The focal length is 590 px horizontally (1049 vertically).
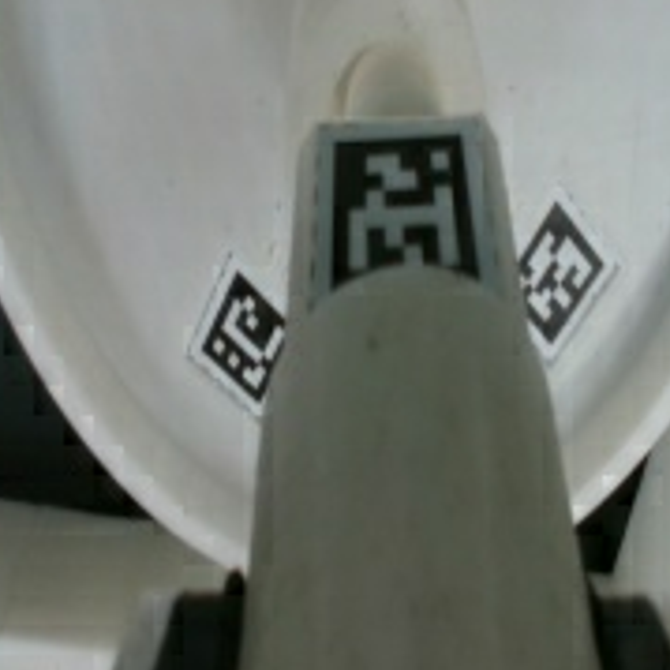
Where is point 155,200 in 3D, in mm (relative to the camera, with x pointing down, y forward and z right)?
(-20, 157, -47)

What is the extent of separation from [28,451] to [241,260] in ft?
0.28

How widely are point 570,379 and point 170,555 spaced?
0.13 metres

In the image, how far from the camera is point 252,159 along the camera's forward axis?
15.2cm

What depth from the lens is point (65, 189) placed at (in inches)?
6.13

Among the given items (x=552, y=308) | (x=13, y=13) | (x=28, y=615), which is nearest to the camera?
(x=13, y=13)

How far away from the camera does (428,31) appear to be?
112 millimetres

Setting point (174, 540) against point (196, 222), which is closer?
point (196, 222)

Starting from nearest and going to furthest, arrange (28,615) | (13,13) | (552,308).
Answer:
(13,13), (552,308), (28,615)

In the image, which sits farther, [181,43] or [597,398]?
[597,398]

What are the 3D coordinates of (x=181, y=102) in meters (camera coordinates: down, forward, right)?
(-0.032, 0.148, -0.038)

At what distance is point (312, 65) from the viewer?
118 mm

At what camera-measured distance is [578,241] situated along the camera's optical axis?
0.16 metres

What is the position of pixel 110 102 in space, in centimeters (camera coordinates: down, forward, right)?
(-3.2, 14.8, -5.5)

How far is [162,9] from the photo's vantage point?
140 mm

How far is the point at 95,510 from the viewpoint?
0.20 metres

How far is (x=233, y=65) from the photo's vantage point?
14.4 centimetres

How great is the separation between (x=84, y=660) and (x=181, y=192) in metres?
0.09

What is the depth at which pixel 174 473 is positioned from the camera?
180 millimetres

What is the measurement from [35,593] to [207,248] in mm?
87

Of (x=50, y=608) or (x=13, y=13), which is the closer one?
(x=13, y=13)

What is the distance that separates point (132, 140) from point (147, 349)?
3.7 centimetres

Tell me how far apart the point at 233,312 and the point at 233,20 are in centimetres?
4.8
